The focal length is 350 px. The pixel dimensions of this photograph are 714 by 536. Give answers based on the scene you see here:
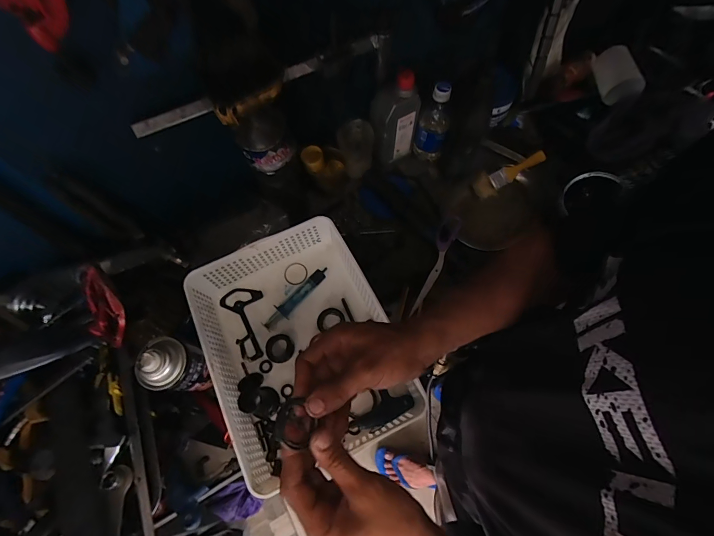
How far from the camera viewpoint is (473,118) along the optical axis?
630 millimetres

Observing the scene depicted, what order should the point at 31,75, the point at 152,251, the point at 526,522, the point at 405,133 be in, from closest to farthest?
the point at 526,522, the point at 31,75, the point at 152,251, the point at 405,133

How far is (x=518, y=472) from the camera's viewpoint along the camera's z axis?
0.994ft

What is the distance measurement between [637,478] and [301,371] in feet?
0.82

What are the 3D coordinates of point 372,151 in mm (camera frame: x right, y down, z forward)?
(31, -236, 717)

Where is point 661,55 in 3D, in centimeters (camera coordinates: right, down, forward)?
(62.4, -43.6, 72.3)

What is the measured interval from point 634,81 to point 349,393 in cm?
77.0

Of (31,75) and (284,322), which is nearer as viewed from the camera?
(31,75)

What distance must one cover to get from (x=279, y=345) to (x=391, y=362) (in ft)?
0.94

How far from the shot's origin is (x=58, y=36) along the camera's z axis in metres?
0.34

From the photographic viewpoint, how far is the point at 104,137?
476mm

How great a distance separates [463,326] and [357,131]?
1.543 ft

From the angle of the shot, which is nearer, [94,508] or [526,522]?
[526,522]

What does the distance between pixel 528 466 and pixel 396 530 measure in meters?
0.12

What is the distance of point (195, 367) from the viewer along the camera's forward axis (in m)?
0.46

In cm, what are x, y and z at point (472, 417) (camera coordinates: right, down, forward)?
(13.2, 17.1, 40.4)

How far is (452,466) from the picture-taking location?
0.48 meters

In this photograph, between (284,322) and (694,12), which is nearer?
(284,322)

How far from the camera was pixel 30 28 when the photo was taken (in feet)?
1.09

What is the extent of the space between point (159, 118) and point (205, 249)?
298mm

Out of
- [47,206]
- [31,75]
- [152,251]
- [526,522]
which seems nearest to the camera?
[526,522]

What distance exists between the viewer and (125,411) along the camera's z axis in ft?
1.58

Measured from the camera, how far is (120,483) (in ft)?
1.43
